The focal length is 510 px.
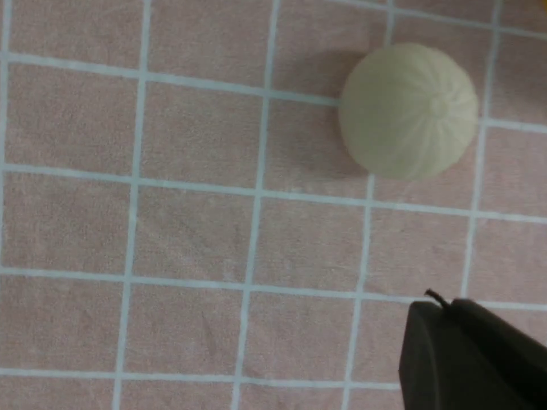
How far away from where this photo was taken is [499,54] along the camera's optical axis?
0.769 ft

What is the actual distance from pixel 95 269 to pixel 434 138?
0.14 m

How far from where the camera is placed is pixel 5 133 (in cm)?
19.0

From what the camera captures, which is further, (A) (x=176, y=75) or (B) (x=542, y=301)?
(B) (x=542, y=301)

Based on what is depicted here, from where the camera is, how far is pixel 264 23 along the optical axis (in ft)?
0.69

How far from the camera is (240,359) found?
218 mm

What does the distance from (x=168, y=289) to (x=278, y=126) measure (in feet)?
0.27

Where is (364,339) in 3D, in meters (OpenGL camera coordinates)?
(0.040, -0.060, -0.230)

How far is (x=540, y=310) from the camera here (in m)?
0.25

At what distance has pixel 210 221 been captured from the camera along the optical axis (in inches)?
8.28

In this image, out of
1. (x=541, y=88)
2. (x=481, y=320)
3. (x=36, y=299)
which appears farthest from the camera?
(x=541, y=88)

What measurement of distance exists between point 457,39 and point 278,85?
0.08m

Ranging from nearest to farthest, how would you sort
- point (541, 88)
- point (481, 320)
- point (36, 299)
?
point (481, 320)
point (36, 299)
point (541, 88)

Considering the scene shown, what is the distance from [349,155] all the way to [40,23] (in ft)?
0.43

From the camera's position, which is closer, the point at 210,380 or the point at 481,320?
the point at 481,320

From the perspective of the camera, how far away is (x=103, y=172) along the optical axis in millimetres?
199

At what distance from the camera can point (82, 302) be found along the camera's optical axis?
201 millimetres

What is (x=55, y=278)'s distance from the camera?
19.8 centimetres

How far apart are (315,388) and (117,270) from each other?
10.0 centimetres

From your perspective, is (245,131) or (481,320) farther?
(245,131)

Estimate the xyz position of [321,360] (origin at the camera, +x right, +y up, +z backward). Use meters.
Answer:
(0.021, -0.068, -0.226)

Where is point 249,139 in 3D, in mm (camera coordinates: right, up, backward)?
(-10, 27, -212)

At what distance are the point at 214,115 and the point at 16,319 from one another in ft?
0.37
